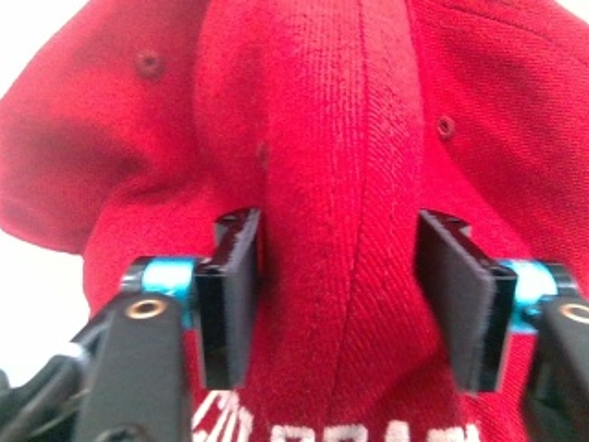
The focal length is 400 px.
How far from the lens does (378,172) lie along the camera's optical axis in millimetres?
96

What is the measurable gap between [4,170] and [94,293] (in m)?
0.068

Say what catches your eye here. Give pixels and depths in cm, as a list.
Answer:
- red cap (341,139): 9.6 cm

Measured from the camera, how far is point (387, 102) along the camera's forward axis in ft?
0.316

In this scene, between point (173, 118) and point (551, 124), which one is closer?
point (551, 124)

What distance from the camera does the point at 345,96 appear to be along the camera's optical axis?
3.77 inches

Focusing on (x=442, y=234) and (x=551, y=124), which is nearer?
(x=442, y=234)

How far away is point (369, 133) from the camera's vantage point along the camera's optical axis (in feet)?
0.311

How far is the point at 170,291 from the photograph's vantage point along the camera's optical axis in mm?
81

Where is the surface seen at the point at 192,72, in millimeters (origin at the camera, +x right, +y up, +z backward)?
(-41, 59, -159)

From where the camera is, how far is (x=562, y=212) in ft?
0.505

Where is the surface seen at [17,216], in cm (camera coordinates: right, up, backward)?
(-12.0, 0.2, -17.4)

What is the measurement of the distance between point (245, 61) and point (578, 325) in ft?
0.361

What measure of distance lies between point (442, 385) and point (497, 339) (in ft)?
0.102

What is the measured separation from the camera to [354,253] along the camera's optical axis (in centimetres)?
9.7

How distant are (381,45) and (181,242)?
0.101 meters

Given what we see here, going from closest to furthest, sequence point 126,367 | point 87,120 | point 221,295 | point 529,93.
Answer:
point 126,367 < point 221,295 < point 529,93 < point 87,120

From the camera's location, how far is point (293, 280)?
10.6 centimetres
